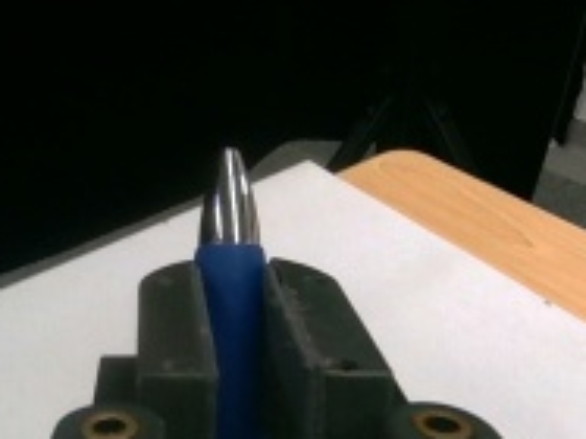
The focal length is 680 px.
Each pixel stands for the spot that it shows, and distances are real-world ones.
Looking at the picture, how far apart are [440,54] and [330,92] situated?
0.235m

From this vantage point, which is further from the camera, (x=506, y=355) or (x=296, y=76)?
(x=296, y=76)

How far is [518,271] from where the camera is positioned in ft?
1.461

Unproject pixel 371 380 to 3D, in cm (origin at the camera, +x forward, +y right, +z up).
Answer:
(7.7, 0.8, -1.8)

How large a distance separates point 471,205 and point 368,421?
1.461 feet

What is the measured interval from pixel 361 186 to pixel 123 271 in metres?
0.199

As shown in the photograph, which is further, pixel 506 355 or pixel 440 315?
pixel 440 315

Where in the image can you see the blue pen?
(230, 362)

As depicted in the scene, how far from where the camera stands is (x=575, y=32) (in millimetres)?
1199

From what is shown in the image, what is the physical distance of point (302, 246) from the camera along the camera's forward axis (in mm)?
432

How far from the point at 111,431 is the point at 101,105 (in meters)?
0.852

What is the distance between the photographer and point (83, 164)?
2.882ft

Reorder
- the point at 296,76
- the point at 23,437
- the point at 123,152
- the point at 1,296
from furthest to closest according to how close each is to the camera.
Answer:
the point at 296,76 > the point at 123,152 > the point at 1,296 > the point at 23,437

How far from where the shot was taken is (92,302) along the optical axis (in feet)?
1.270

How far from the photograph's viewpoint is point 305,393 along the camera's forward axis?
0.258ft

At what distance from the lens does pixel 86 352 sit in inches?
13.88

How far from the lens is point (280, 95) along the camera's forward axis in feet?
3.777

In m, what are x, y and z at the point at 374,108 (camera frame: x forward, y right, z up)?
(1.410, 0.151, 0.215)
